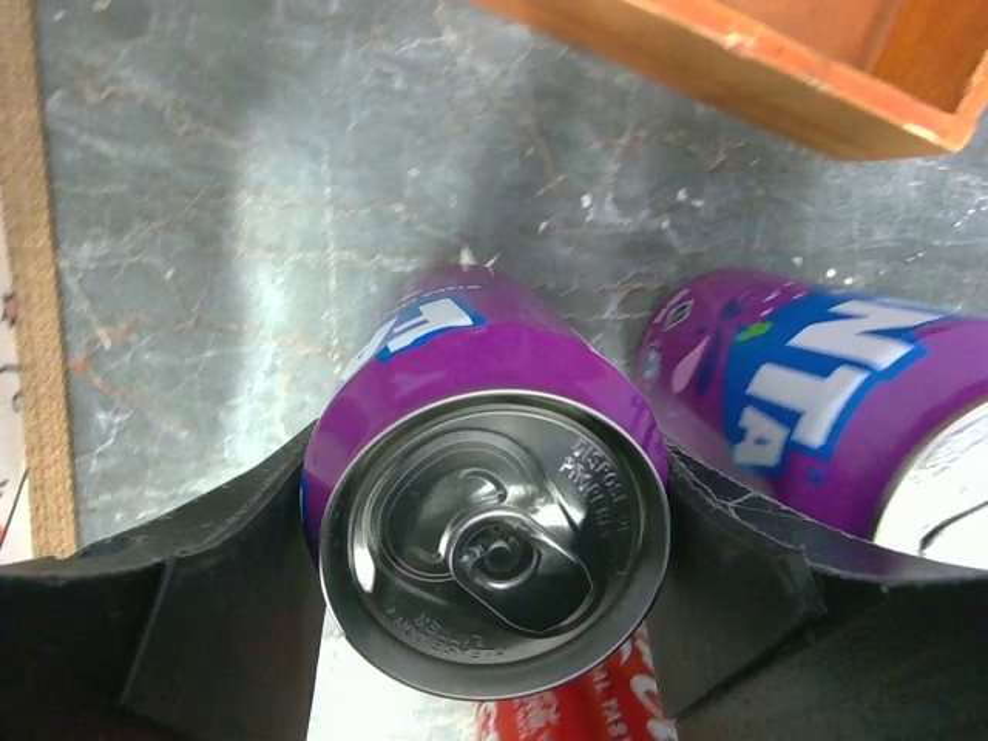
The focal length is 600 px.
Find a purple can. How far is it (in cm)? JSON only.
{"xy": [485, 508], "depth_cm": 9.6}
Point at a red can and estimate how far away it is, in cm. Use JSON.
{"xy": [612, 703], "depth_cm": 15.6}
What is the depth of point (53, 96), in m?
0.17
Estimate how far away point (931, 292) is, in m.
0.21
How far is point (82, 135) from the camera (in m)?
0.17
